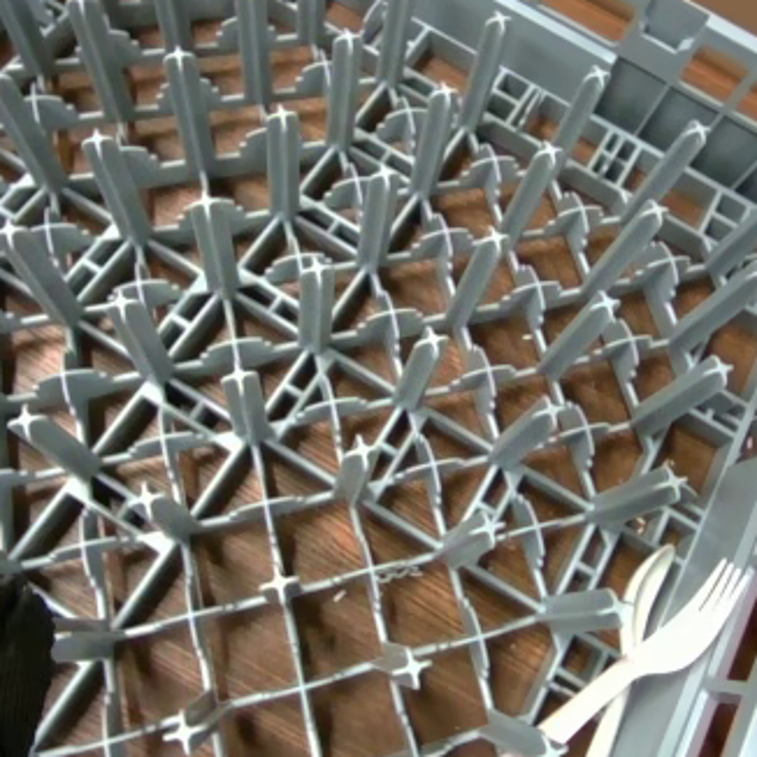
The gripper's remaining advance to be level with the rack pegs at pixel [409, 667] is 14.5 cm.
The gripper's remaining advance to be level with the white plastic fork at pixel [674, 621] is 15.4 cm.
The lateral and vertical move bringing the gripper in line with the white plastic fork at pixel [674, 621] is 10.7 cm to the right and 16.1 cm down.
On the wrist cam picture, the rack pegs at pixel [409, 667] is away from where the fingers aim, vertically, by 17.8 cm down.
